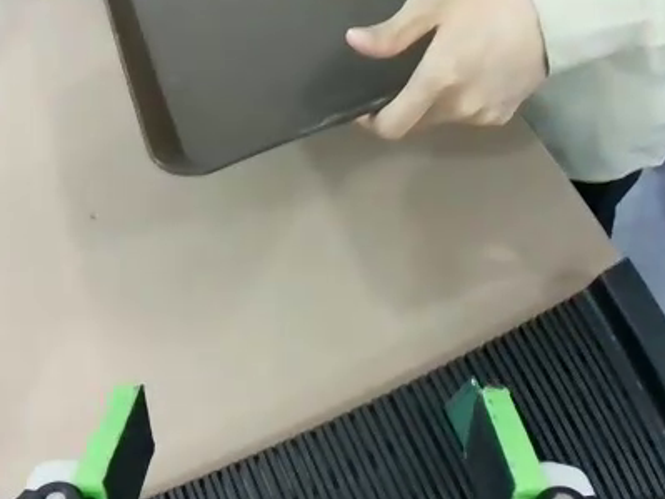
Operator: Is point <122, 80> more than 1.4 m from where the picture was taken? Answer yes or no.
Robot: no
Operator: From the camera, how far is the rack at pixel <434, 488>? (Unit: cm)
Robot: approx. 40.8 cm
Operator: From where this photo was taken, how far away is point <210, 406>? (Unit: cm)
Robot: approx. 47.5 cm
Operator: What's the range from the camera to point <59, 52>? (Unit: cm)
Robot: approx. 66.8 cm
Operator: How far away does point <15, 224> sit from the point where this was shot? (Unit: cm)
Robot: approx. 57.8 cm
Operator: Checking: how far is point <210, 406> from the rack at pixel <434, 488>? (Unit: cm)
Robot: approx. 19.2 cm
